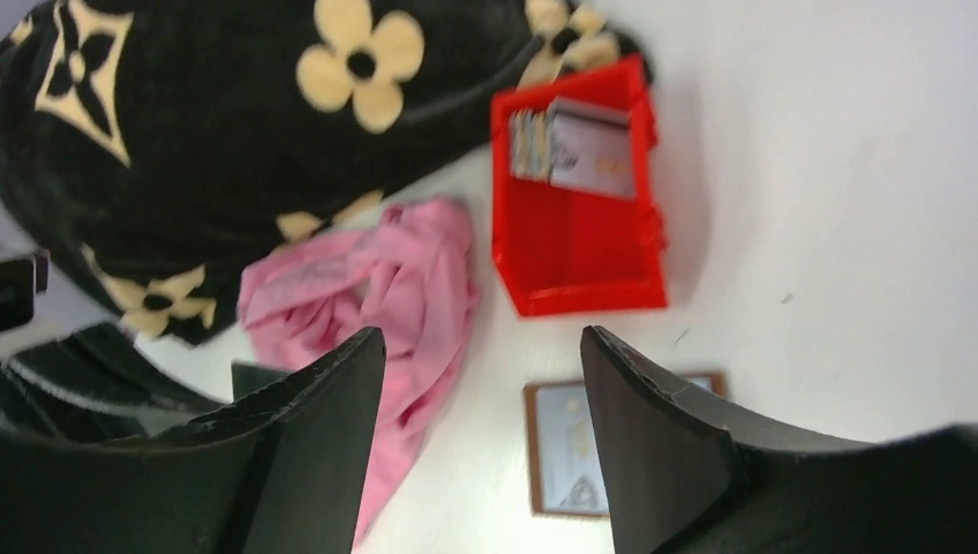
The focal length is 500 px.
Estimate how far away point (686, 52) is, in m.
0.420
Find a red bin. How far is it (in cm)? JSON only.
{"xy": [576, 248], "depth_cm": 42.9}
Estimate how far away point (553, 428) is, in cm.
40.2
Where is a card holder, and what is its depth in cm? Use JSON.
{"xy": [559, 443], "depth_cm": 39.7}
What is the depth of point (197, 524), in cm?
5.8
